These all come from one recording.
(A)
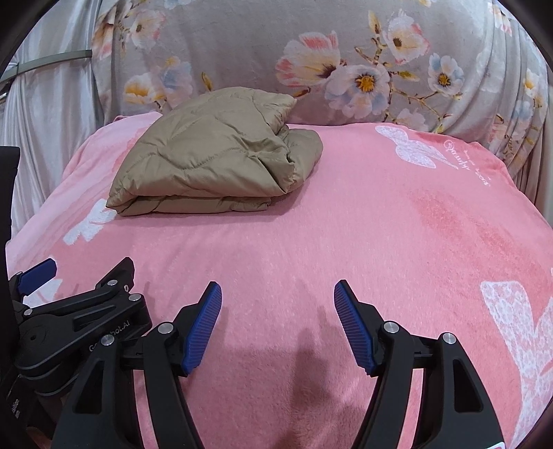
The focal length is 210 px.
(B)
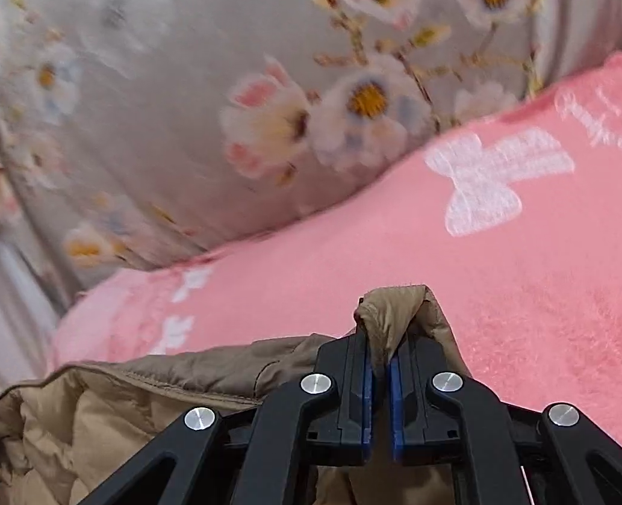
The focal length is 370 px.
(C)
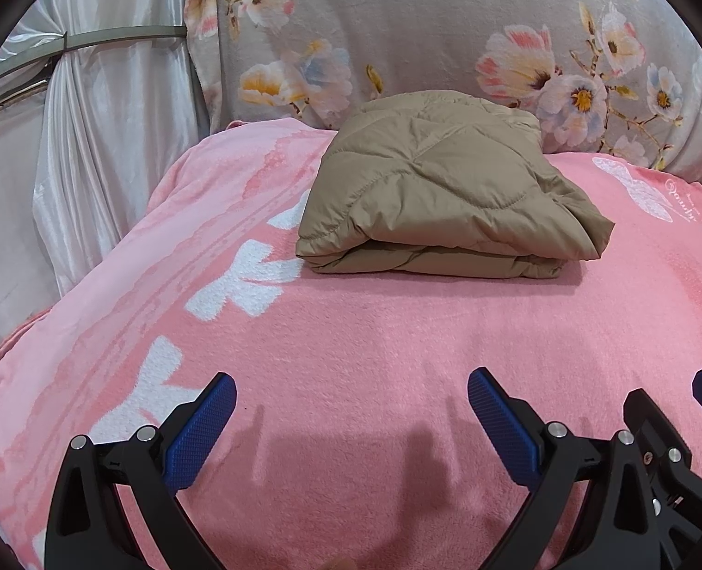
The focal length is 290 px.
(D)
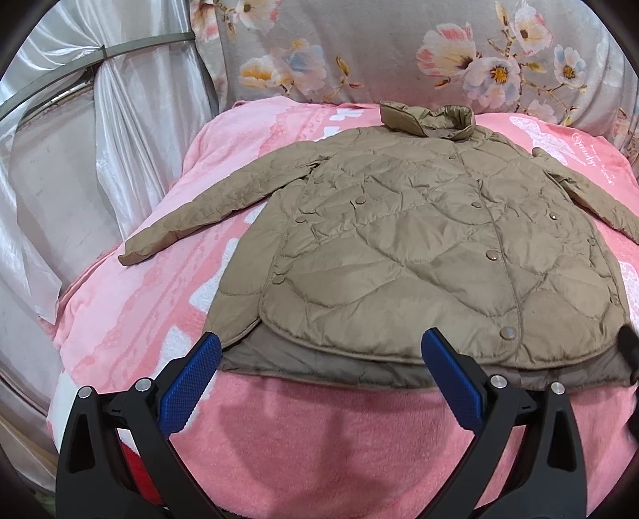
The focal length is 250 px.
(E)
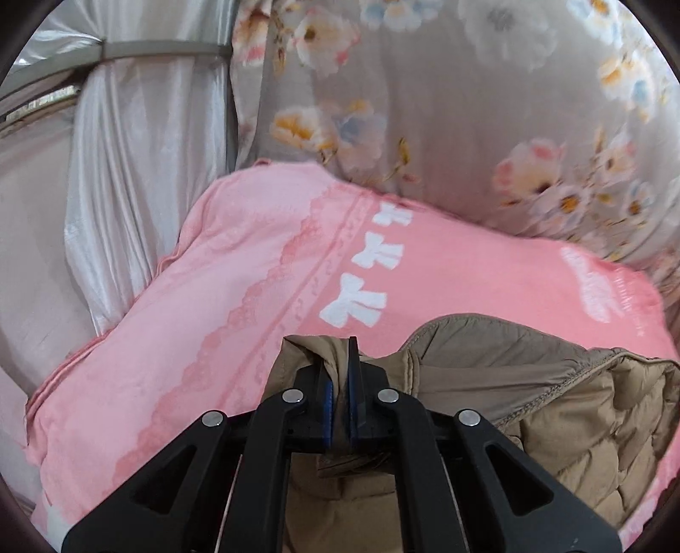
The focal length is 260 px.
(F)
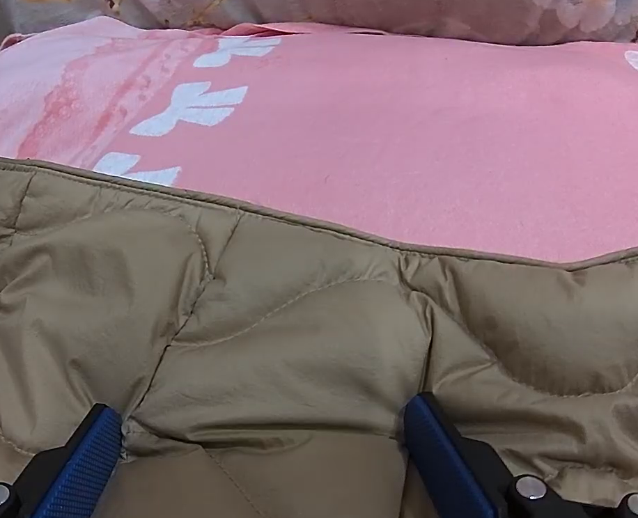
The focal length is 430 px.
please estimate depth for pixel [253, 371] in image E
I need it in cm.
~30.5cm

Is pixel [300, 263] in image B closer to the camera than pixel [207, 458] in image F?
nope

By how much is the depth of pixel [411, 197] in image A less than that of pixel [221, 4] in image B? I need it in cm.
20.3cm

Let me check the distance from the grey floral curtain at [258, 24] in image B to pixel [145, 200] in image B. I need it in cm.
~42.6cm

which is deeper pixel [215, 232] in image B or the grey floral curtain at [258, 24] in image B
pixel [215, 232] in image B

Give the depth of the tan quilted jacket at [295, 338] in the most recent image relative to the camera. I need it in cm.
~11.1cm

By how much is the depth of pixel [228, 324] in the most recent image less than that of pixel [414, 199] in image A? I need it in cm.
15.6cm

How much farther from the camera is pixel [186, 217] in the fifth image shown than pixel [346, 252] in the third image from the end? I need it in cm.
26.5cm

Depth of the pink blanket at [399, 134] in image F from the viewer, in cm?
~31.1cm

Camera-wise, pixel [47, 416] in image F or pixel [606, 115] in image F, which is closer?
pixel [47, 416] in image F

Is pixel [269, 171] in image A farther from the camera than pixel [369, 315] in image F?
yep

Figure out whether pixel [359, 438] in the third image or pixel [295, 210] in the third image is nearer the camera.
pixel [359, 438] in the third image

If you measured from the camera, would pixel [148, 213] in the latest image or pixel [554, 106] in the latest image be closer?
pixel [148, 213] in the latest image

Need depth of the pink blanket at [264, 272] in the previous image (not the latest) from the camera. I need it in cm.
~45.9cm

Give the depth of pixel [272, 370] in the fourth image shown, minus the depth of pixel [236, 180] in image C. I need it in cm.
-28.7cm

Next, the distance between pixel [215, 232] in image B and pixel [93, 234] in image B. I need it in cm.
~33.8cm

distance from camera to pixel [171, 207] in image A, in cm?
~24.0cm

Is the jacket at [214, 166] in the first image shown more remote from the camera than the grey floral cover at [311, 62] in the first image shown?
nope

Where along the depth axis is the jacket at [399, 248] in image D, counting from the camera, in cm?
~22.6cm

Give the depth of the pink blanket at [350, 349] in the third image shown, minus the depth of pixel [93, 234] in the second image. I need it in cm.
-63.6cm

